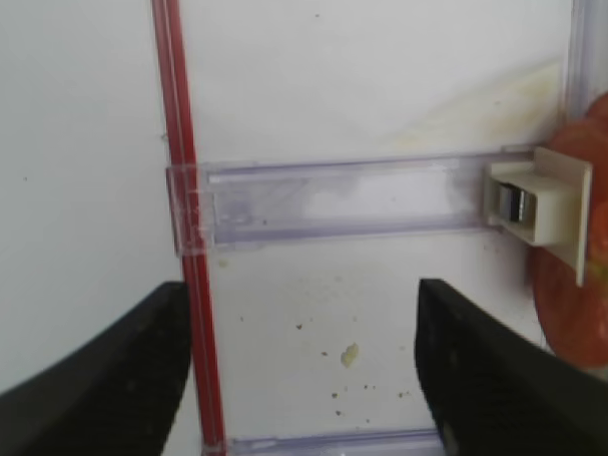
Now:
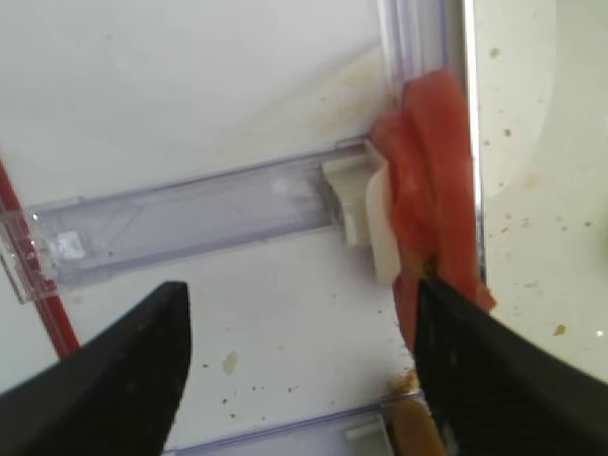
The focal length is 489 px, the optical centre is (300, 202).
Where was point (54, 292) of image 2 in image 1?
[204, 250]
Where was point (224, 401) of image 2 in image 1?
[334, 395]
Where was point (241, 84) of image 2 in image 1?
[427, 78]
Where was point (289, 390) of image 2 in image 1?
[400, 395]
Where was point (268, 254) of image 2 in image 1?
[412, 247]
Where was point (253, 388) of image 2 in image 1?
[365, 386]
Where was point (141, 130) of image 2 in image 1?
[326, 107]
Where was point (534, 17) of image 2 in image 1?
out of view
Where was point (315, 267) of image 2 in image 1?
[453, 268]
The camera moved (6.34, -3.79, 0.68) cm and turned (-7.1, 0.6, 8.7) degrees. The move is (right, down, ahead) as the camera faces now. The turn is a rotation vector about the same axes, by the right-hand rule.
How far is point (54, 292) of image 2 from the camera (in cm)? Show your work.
Same point in image 1: (204, 250)
Lens distortion: small
Without the rotation = (204, 250) rotated by (7.1, -0.6, -8.7) degrees = (203, 204)
Parallax in x = 203 - 54 = 149 px
Pixels from centre = 203 - 300 = -97 px
Depth = (focal length × move right - pixels from centre × move ahead) / parallax = (489 × 6.34 - (-97) × 0.68) / 149 = (3100.26 - (-65.96)) / 149 = 3166.22 / 149 = 21.2 cm
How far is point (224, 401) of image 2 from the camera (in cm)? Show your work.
Same point in image 1: (334, 395)
Lens distortion: small
Without the rotation = (334, 395) rotated by (7.1, -0.6, -8.7) degrees = (351, 321)
Parallax in x = 351 - 224 = 127 px
Pixels from centre = 351 - 300 = 51 px
Depth = (focal length × move right - pixels from centre × move ahead) / parallax = (489 × 6.34 - 51 × 0.68) / 127 = (3100.26 - 34.68) / 127 = 3065.58 / 127 = 24.1 cm
